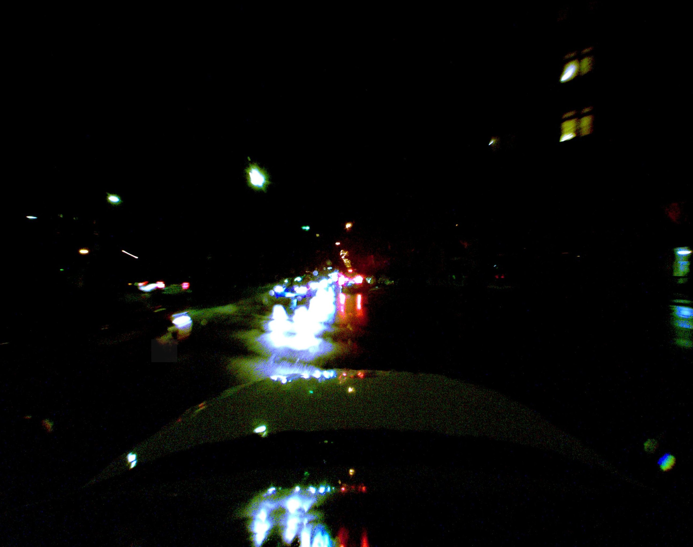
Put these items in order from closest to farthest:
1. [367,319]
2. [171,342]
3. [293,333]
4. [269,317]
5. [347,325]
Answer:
[171,342], [293,333], [347,325], [367,319], [269,317]

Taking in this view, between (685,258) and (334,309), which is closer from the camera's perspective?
(334,309)

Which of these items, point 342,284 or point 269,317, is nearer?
point 269,317

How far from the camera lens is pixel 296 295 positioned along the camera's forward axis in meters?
13.8

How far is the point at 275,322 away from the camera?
25.5 feet

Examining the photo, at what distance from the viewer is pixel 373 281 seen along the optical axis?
1228 inches

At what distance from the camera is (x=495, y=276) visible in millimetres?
17405

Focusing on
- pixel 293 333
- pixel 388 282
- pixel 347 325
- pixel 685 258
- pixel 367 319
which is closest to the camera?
pixel 293 333

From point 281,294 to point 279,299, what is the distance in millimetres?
251

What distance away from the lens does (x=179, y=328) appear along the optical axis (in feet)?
16.6

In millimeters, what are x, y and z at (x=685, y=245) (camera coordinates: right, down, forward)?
(21270, -1679, 16518)

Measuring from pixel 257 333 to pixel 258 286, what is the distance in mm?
28391

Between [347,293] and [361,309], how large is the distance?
42.7 ft

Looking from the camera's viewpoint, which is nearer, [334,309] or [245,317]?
[245,317]

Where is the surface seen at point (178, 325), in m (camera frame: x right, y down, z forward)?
(-3.32, 1.02, 4.98)

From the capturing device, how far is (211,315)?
926 centimetres

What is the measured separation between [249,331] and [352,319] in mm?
3103

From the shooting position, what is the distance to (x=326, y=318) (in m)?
8.52

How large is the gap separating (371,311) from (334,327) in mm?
3022

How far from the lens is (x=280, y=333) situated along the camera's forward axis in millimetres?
6447

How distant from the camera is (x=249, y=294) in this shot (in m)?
45.0

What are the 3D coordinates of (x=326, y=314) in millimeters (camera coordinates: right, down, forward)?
(-910, 1506, 9329)

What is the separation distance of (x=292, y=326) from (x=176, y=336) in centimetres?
284
